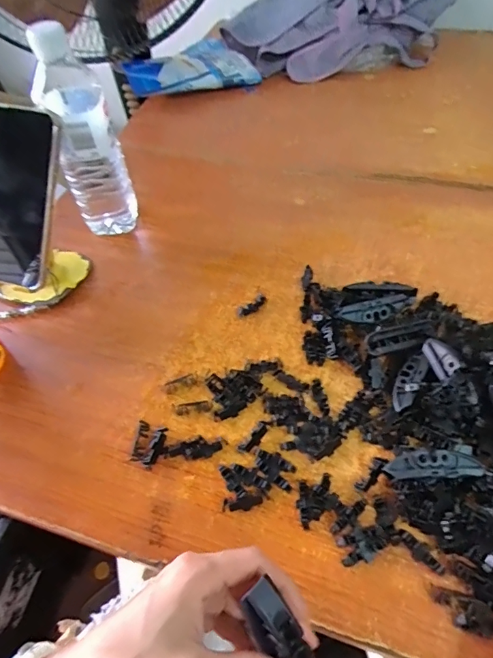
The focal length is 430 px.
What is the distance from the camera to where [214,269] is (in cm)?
48.7

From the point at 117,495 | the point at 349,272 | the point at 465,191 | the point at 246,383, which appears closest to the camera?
the point at 117,495

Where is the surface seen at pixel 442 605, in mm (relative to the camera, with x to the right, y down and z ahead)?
(130, 182, 286)

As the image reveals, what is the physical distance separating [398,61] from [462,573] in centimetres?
79.5

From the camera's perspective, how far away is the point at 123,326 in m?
0.448

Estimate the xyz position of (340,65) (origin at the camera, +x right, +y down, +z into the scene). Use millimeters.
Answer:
(161, -454, 746)

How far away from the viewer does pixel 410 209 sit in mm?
537

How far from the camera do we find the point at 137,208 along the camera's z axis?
54.3cm

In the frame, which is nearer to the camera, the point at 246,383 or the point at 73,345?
the point at 246,383

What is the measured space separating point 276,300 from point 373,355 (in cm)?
12.2

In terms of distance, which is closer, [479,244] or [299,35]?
[479,244]

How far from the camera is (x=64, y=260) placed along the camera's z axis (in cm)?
49.6

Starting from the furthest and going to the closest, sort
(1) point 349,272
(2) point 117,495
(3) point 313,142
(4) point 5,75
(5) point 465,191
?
(4) point 5,75
(3) point 313,142
(5) point 465,191
(1) point 349,272
(2) point 117,495

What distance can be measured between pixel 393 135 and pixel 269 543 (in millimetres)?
590

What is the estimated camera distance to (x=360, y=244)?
499 mm

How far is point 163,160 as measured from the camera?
602 mm

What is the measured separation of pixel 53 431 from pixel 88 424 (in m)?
0.031

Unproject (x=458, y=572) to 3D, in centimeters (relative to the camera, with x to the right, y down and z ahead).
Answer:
(14.4, 16.5, 29.4)

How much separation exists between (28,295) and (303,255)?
0.985 ft

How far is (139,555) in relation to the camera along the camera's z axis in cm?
32.4

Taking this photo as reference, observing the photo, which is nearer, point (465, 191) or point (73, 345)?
point (73, 345)

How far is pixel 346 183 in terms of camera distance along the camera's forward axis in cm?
57.9

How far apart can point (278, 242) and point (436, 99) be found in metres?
0.435
